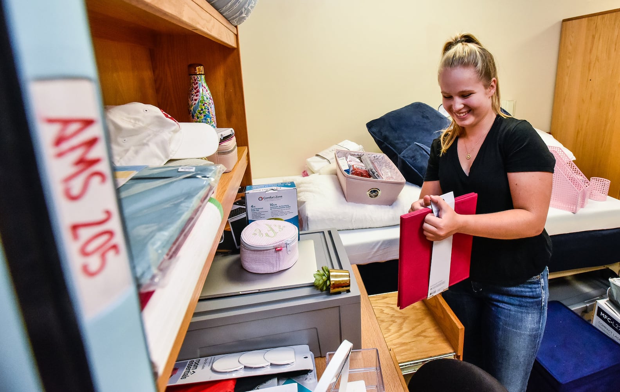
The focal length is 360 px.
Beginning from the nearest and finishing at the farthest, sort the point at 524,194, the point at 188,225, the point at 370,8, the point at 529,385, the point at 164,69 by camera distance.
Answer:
the point at 188,225
the point at 524,194
the point at 164,69
the point at 529,385
the point at 370,8

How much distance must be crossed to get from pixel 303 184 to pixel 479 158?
3.15 ft

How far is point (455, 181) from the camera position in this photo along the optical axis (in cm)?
115

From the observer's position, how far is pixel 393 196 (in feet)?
5.64

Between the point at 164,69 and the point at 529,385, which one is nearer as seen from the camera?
the point at 164,69

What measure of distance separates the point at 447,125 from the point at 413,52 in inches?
25.5

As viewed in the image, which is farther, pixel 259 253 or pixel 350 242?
pixel 350 242

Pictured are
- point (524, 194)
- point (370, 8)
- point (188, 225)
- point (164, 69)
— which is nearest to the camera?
point (188, 225)

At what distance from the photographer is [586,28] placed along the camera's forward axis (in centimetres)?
245

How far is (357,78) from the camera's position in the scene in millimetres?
2455

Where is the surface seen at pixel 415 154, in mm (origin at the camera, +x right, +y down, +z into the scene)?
(567, -223, 1955)

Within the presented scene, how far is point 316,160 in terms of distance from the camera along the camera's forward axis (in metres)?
2.24

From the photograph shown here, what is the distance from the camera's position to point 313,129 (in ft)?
8.16

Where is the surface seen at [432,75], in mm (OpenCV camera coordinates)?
(852, -841, 2525)

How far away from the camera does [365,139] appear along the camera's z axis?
2586 mm

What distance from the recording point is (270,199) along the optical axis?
3.94 feet

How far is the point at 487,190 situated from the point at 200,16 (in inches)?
34.8

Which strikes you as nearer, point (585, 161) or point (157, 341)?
point (157, 341)

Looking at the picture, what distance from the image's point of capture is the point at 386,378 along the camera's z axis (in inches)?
34.0

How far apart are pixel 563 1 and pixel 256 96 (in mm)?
2276

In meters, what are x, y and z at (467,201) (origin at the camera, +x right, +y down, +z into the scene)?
(0.45, 0.01, 1.03)

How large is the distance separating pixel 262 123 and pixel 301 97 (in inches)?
12.3

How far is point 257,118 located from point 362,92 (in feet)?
2.41
